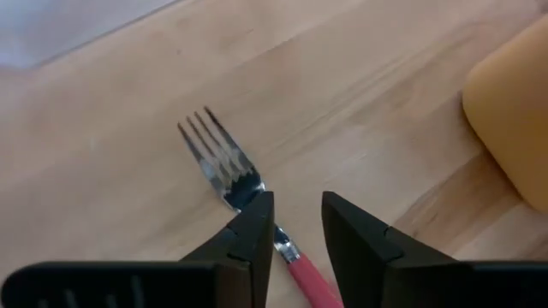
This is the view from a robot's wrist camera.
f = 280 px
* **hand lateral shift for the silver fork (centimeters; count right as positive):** -4.0
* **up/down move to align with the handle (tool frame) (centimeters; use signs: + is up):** -6.3
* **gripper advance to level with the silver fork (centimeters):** 5.9
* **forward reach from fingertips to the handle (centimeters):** 3.7
